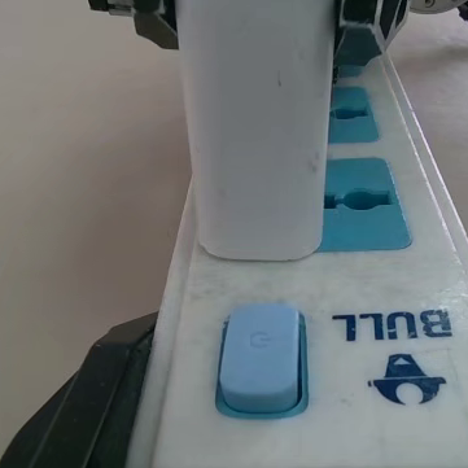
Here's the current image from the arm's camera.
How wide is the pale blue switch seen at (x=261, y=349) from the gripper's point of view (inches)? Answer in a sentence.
To grasp the pale blue switch seen at (x=261, y=349), the gripper must open about 0.4 in.
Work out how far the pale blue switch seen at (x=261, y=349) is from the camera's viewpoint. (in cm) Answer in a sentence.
From where the picture was taken, the pale blue switch seen at (x=261, y=349) is about 7.2 cm away.
